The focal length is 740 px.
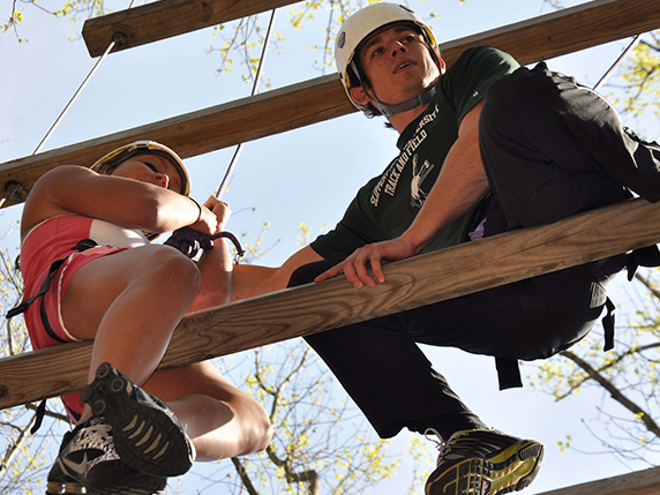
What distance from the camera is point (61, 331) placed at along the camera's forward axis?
6.76 ft

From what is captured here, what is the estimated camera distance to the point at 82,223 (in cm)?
222

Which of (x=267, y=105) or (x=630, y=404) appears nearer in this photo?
(x=267, y=105)

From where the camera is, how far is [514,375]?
2174 millimetres

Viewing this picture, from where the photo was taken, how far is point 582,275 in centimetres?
194

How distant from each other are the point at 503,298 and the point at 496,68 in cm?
67

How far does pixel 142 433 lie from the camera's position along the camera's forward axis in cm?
143

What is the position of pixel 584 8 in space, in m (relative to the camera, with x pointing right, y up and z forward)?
(1.19, 1.12, 3.51)

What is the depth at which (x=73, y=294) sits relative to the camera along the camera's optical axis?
199 centimetres

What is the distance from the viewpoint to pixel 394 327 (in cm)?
220

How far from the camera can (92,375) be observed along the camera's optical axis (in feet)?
5.32

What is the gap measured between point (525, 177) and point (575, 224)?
0.16m

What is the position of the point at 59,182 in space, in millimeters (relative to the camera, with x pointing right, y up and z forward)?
(-826, 197, 2263)

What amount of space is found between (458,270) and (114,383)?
0.82m

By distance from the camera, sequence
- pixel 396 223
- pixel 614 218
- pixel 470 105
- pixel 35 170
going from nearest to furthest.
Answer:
1. pixel 614 218
2. pixel 470 105
3. pixel 396 223
4. pixel 35 170

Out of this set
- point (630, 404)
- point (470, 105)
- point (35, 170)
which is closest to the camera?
point (470, 105)

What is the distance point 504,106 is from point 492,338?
68 cm

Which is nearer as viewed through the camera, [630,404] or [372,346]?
[372,346]

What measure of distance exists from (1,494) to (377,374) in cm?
945

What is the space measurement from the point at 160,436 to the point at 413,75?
6.07 ft

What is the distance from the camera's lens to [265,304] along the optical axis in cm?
190

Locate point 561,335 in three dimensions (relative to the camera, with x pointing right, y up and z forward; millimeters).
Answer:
(635, -241, 2055)

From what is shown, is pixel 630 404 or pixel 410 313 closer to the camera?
pixel 410 313
